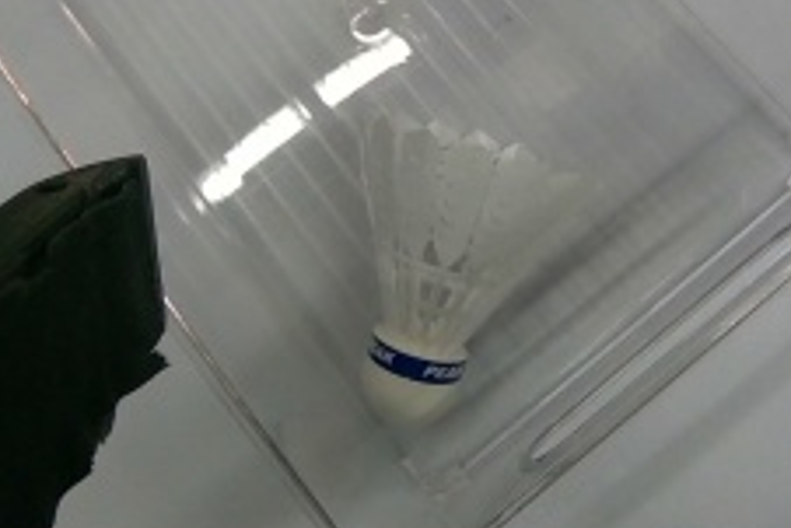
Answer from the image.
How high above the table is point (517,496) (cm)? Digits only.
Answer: 0.0
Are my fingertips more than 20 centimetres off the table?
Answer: no
